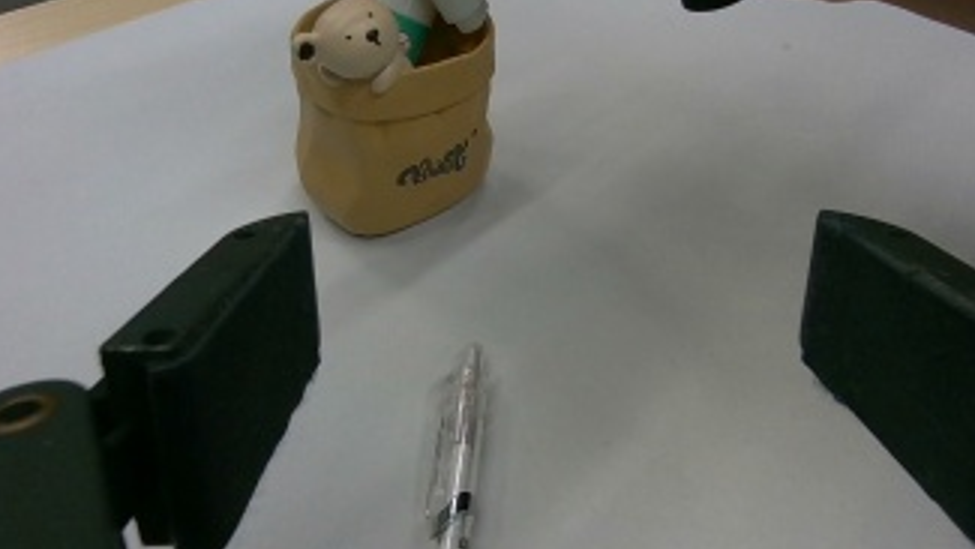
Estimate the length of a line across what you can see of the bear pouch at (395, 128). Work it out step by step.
Real size ≈ 7.6 cm
Edges: (297, 132), (486, 126)
Size in the image = √((486 − 297)² + (132 − 126)²) = 189 px
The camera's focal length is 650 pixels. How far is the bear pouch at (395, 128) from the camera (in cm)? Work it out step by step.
Depth = focal length × real size / size in the image = 650 × 7.6 / 189 = 26.1 cm
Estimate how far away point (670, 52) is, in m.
0.397
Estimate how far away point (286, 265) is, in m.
0.087
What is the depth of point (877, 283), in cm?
8.2
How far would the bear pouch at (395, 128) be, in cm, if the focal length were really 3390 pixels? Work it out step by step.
Depth = focal length × real size / size in the image = 3390 × 7.6 / 189 = 136.3 cm
